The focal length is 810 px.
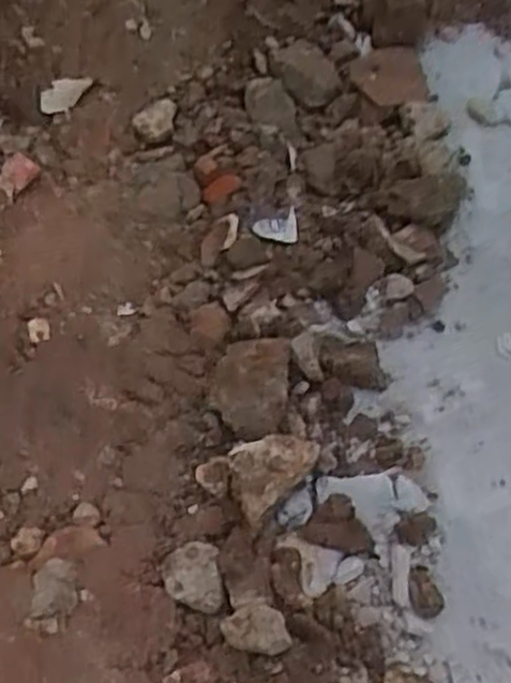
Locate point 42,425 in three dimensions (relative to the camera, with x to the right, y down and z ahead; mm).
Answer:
(-302, 119, 1147)

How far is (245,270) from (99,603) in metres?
0.543

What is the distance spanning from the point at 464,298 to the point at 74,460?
0.634 meters

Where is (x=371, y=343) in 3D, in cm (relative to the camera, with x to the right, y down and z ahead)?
(17.4, 0.4, 122.4)

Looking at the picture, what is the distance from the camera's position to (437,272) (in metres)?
1.268

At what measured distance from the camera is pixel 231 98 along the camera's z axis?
4.686ft

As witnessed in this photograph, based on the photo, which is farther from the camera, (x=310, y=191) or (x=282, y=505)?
(x=310, y=191)

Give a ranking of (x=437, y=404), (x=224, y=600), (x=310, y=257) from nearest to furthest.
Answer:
(x=224, y=600) < (x=437, y=404) < (x=310, y=257)

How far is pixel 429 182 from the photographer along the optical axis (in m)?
1.319

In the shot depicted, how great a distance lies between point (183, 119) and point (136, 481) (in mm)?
646

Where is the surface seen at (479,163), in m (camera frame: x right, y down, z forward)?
(0.369, -0.292, 1.357)

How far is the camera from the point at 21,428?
113.8 cm

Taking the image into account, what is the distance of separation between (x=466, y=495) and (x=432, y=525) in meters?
0.064

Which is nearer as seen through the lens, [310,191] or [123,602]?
[123,602]

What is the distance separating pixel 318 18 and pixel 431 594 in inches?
40.76

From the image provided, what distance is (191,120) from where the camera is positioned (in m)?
1.414

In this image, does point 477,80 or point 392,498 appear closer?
point 392,498

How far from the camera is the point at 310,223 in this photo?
131.9 cm

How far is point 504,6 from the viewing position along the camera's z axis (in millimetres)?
1528

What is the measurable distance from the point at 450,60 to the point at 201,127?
46.2cm

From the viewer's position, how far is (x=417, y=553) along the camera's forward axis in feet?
3.536

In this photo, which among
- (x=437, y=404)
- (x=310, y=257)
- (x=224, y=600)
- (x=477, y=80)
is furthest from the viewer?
(x=477, y=80)

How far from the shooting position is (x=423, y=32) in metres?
1.511
